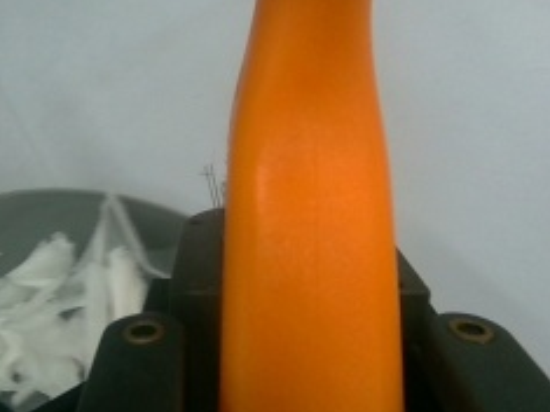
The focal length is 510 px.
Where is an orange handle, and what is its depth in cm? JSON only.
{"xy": [312, 403], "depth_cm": 6.6}
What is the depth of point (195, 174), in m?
0.23
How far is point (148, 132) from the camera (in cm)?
24.1
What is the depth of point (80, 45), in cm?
27.8
